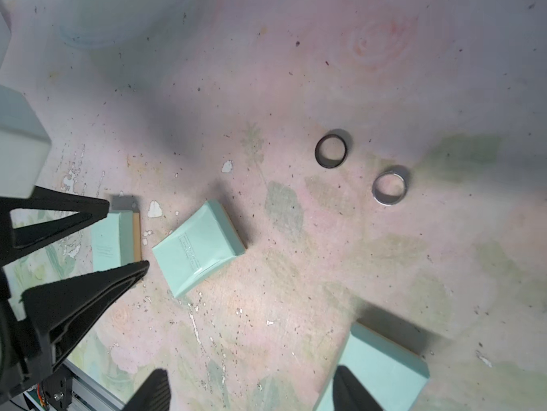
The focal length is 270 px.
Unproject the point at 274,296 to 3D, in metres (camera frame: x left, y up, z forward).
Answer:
(0.000, -0.076, 0.238)

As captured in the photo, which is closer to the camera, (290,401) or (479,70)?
(479,70)

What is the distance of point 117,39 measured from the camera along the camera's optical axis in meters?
0.293

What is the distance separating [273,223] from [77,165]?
27.7 centimetres

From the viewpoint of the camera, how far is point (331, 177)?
0.219m

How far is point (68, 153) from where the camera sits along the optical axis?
1.089 ft

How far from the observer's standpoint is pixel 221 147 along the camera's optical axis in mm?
252

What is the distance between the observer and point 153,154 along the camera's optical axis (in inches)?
11.08

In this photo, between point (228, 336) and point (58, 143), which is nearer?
point (228, 336)

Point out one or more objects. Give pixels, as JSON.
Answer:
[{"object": "black ring", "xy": [334, 149]}, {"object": "pale metal ring", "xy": [390, 185]}]

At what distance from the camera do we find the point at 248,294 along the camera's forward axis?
0.247 meters

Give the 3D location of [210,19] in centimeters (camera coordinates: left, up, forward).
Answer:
(5.9, 15.6, 25.1)

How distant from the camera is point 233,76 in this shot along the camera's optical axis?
0.805 feet

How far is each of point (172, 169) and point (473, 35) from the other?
249 millimetres

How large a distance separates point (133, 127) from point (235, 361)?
0.255m

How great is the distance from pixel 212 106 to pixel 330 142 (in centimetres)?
11.4

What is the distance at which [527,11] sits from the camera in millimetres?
179

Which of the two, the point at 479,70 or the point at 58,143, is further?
the point at 58,143
